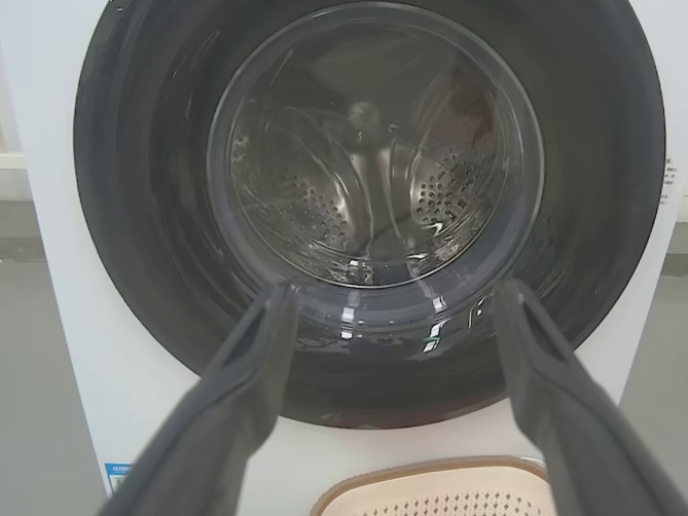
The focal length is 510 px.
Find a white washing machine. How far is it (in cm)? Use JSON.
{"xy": [364, 54], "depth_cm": 43.1}
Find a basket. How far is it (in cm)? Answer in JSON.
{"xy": [469, 505], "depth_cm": 59.6}
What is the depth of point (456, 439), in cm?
58.1
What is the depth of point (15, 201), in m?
1.283
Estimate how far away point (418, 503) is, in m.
0.582
